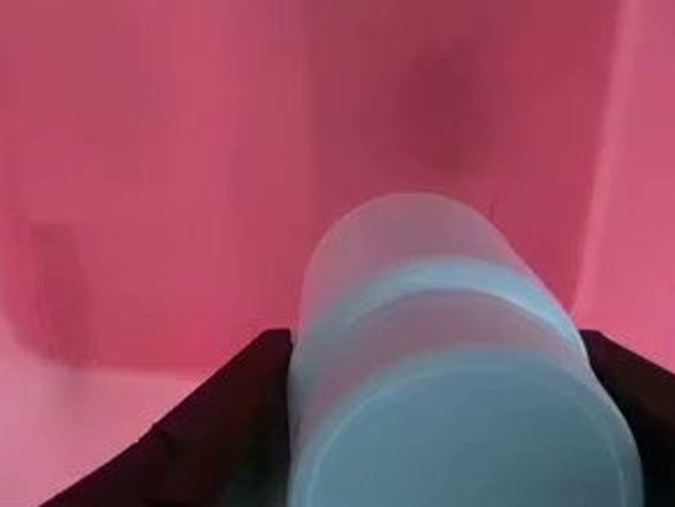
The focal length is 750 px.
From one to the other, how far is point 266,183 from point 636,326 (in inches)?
4.22

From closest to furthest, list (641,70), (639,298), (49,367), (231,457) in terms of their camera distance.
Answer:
1. (231,457)
2. (641,70)
3. (639,298)
4. (49,367)

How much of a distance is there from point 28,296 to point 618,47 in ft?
0.56

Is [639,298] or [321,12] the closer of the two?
[321,12]

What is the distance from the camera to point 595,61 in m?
0.17

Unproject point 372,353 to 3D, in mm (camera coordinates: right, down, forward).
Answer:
(4, 10, 74)

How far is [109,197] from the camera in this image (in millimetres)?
200

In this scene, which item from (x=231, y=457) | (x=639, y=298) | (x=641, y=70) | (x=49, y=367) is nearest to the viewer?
(x=231, y=457)

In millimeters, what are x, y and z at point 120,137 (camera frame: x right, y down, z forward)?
(-55, -30, 190)

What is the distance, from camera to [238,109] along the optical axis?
183mm

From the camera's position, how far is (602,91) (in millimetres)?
170

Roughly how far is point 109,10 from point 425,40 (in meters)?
0.07

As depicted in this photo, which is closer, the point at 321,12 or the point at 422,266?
the point at 422,266

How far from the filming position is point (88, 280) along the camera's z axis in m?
0.21

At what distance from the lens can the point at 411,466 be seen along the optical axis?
0.233 ft

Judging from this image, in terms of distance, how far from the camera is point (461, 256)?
8.9cm

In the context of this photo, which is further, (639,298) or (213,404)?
(639,298)

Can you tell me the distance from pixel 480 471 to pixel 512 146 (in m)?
0.12

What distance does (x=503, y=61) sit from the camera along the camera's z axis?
0.17 m

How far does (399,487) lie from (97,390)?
18.2cm

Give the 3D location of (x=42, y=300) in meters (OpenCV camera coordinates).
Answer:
(-0.085, 0.013, 0.219)

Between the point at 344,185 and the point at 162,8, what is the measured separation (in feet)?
0.20

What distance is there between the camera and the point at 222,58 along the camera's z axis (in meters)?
0.18
